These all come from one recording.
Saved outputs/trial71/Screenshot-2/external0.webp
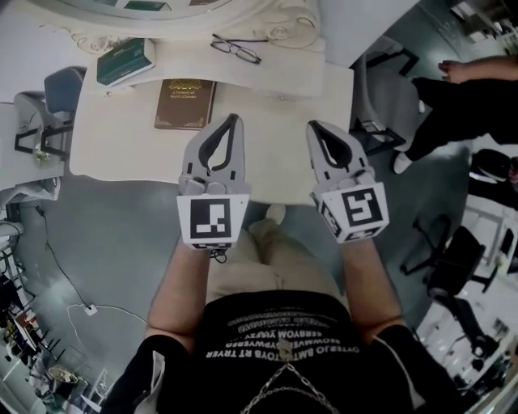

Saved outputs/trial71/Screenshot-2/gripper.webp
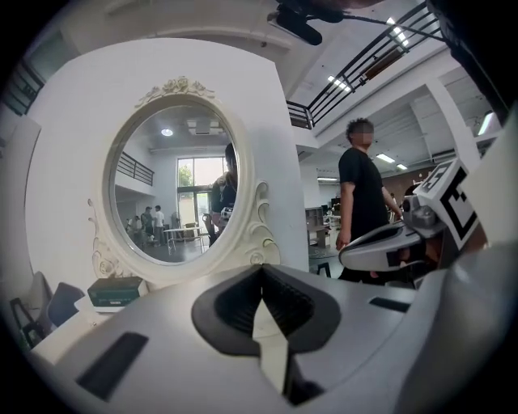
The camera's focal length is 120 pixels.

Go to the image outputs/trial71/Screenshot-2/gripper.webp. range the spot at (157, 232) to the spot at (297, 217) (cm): 48.5
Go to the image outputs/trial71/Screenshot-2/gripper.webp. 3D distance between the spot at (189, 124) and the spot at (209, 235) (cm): 39.0
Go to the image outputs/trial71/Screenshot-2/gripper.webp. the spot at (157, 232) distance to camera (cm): 30.6
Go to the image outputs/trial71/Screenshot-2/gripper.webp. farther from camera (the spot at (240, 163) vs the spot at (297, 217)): spot at (297, 217)
